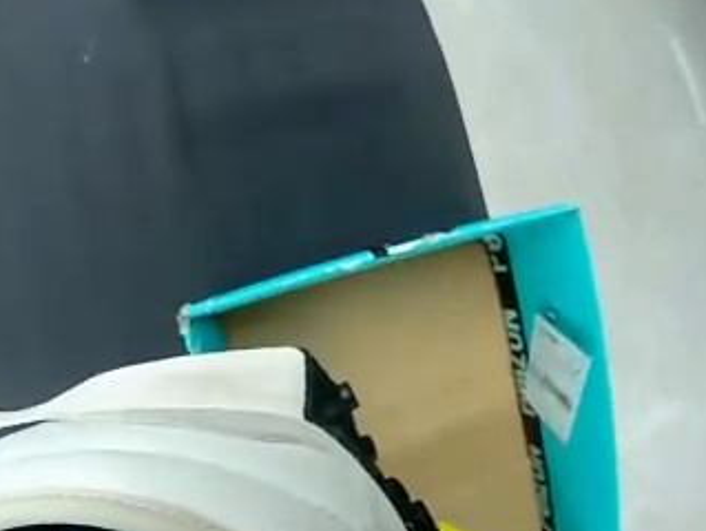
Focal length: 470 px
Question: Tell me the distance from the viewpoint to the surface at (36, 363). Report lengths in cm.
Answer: 36.4 cm.

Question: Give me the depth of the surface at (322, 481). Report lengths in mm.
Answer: 79 mm.

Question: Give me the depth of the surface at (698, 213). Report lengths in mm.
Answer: 1569 mm.

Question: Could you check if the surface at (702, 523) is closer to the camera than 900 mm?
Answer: No.

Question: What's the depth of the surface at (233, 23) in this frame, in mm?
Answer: 429 mm.

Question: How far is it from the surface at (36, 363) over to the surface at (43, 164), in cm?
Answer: 18.7 cm.

